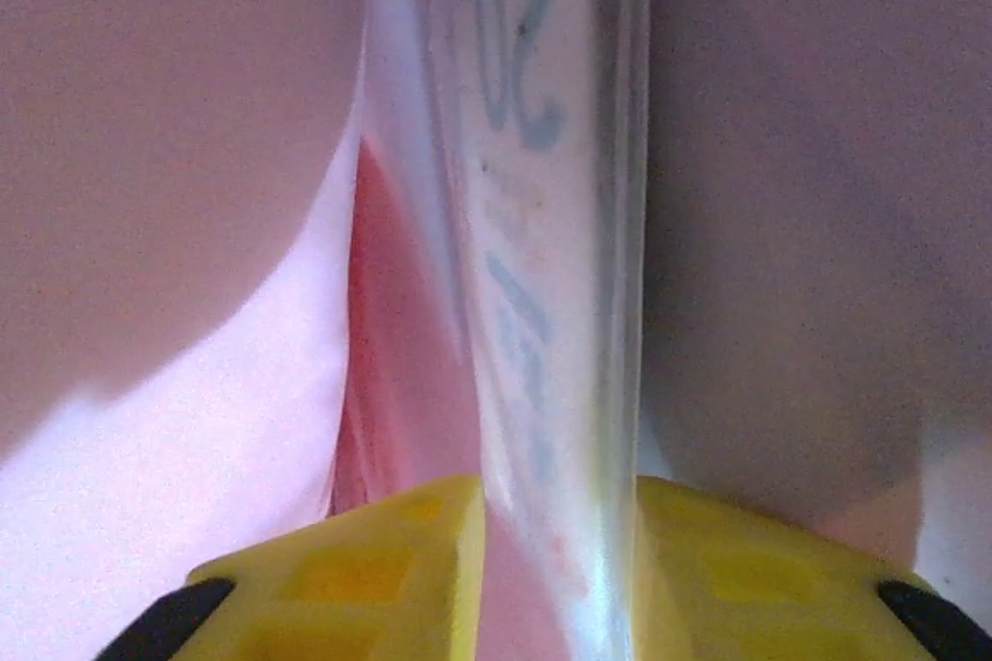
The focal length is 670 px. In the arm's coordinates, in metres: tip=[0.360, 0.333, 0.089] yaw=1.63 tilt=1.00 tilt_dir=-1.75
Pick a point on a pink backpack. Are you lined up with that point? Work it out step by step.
Pink backpack: pixel (857, 201)
Where the gripper would land if it went straight down: (554, 510)
Offset right in the image ≈ 0.035 m
Offset up in the image ≈ 0.047 m
Image right, in the arm's axes = (cos(yaw), sin(yaw)) = (cos(1.63), sin(1.63)) = (-0.059, 0.998)
Image up, in the arm's axes = (-sin(yaw), cos(yaw)) = (-0.998, -0.059)
Move = offset right × image right + offset up × image up = 0.035 × (-0.059, 0.998) + 0.047 × (-0.998, -0.059) = (-0.049, 0.032) m
Goal = tip + move = (0.360, 0.333) + (-0.049, 0.032) = (0.311, 0.365) m
Length of the move = √((-0.049)² + 0.032²) = 0.059 m
Lined up (within 0.02 m)? 0.059 ≥ 0.02, so no
